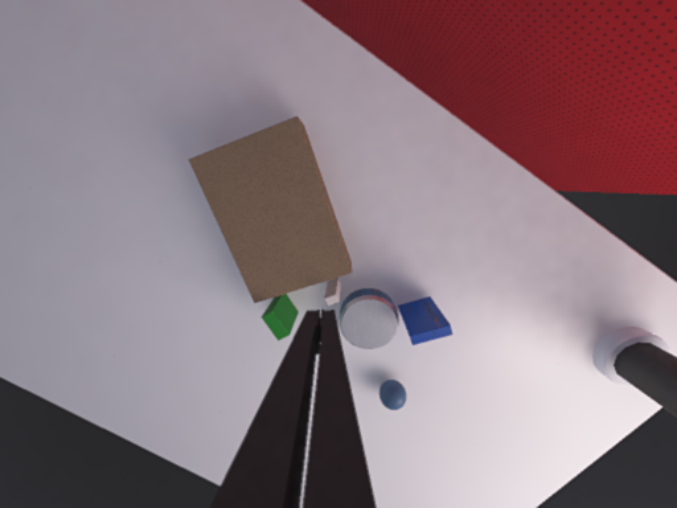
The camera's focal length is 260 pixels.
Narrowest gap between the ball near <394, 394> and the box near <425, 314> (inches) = 4.3
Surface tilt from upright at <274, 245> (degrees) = 90
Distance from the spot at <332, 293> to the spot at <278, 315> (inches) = 3.0
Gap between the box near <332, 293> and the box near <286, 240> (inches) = 0.6
